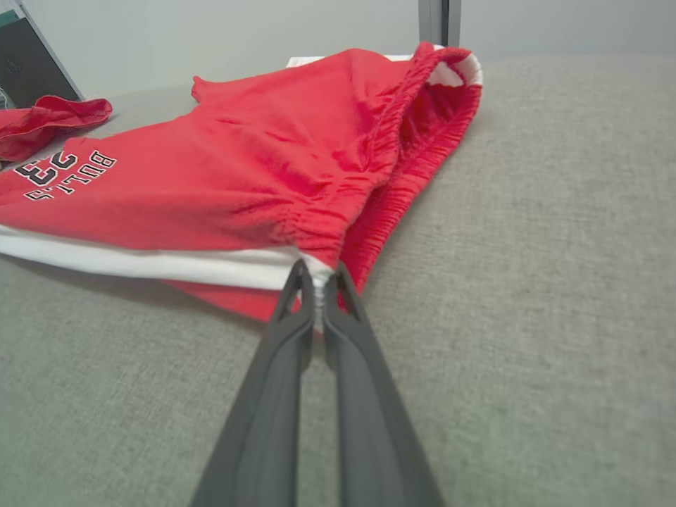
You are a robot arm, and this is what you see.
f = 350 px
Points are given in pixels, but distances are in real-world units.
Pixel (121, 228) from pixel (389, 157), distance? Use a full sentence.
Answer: Between pixel (121, 228) and pixel (389, 157), the distance is 0.137 meters.
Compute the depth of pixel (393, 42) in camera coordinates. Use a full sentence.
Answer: In this image, the depth of pixel (393, 42) is roughly 0.580 meters.
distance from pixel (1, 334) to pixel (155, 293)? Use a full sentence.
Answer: The segment joining pixel (1, 334) and pixel (155, 293) has a length of 0.098 meters.
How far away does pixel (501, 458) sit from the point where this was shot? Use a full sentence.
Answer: The distance between the camera and pixel (501, 458) comes out to 0.102 meters.
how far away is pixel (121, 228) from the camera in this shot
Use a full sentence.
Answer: The estimated depth of pixel (121, 228) from the camera is 0.166 meters.
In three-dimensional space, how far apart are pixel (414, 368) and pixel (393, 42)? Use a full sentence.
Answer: Pixel (414, 368) and pixel (393, 42) sit about 0.611 meters from each other.
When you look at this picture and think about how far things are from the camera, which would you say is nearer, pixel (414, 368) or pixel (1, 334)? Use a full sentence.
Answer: Comparing pixel (414, 368) and pixel (1, 334), the smaller distance from the camera belongs to pixel (414, 368).
